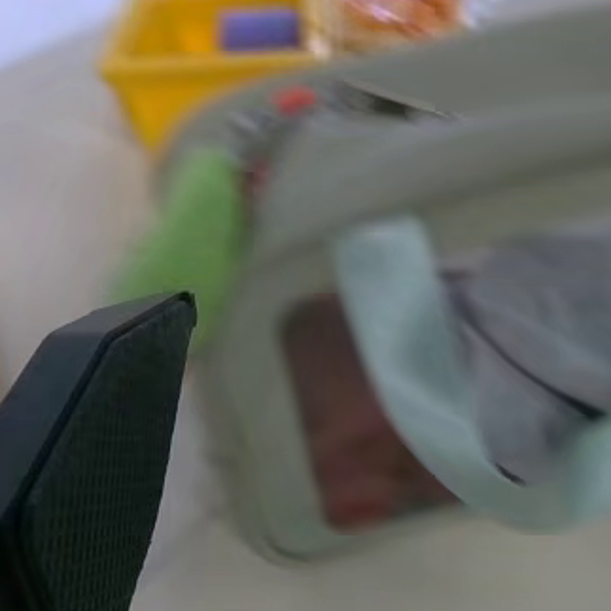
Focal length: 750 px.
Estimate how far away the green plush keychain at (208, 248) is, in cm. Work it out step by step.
Physical size: about 2.3 cm
Edge pixels: (157, 221), (239, 265)
Apparent size = sqrt((239 - 157)^2 + (265 - 221)^2) = 93 px
Distance from the camera = focal length * physical size / apparent size = 750 * 2.3 / 93 = 18.5 cm
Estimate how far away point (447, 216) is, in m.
0.203
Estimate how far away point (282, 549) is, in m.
0.277
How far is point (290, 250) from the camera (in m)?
0.191
